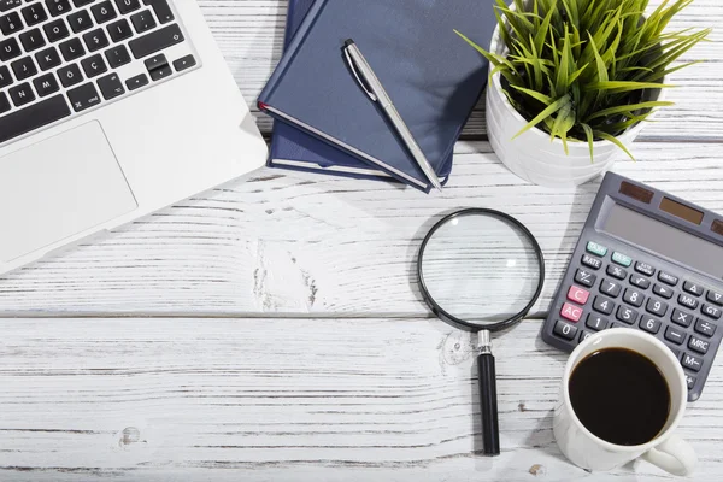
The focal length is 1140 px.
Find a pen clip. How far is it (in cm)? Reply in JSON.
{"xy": [357, 75], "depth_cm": 88.1}
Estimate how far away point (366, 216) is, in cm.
91.2
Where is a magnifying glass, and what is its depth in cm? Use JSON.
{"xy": [482, 288], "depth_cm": 89.0}
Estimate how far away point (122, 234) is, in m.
0.910
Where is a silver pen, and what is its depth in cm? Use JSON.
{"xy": [387, 106], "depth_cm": 87.4}
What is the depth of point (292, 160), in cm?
89.4
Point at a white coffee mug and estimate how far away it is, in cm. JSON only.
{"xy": [617, 453], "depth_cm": 77.9}
